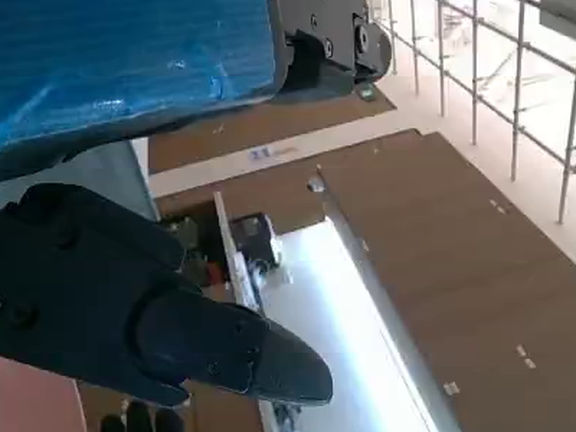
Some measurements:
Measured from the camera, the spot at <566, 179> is 3.43 meters away.
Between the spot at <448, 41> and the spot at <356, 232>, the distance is 1.98 meters.
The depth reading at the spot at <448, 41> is 4.32 meters.
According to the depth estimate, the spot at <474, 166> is 3.62 meters from the camera.
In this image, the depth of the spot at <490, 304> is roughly 2.72 meters.
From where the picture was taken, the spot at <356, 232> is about 3.24 meters away.
